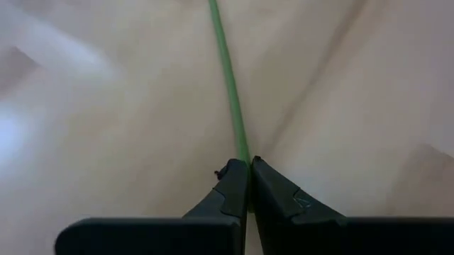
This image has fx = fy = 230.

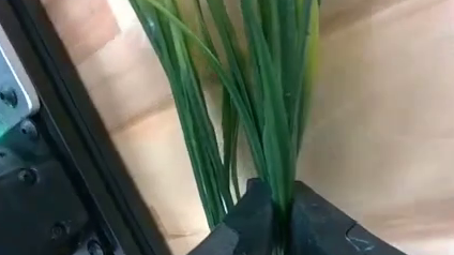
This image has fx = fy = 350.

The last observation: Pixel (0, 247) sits 11 cm from the camera.
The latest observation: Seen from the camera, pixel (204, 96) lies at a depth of 13 cm.
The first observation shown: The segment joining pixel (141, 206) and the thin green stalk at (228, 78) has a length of 7 cm.
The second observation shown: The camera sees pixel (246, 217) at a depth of 8 cm.
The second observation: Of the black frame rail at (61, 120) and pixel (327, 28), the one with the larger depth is the black frame rail at (61, 120).
